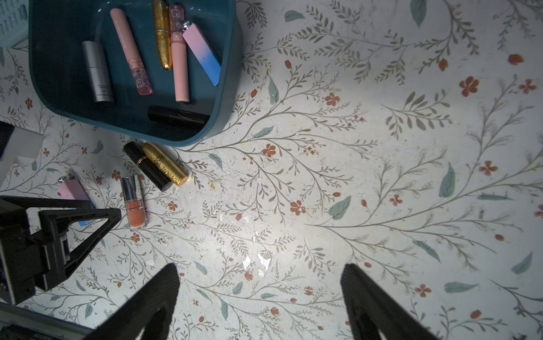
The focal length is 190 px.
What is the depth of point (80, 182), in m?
0.313
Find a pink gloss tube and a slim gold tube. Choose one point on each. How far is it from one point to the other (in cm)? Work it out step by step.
Pink gloss tube: at (117, 14), depth ≈ 24.0 cm
Slim gold tube: at (155, 153), depth ≈ 25.7 cm
Offset across the image ≈ 16.7 cm
Depth offset = 25.7 - 24.0 = 1.7 cm
Total distance = √(offset across the image² + depth offset²) = √(16.7² + 1.7²) = 16.8 cm
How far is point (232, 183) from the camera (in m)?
0.256
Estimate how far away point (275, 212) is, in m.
0.248
